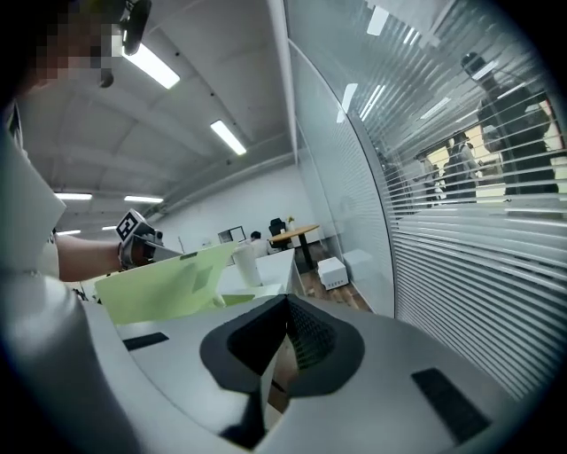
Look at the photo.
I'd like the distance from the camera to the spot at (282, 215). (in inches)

About 157.9 inches.

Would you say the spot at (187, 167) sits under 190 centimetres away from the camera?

No.

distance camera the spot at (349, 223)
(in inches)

About 43.8 inches.

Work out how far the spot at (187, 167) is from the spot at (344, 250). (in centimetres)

About 483.0 centimetres.

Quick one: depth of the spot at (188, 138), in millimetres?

About 2516 millimetres.

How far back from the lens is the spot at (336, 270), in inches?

About 59.2 inches.

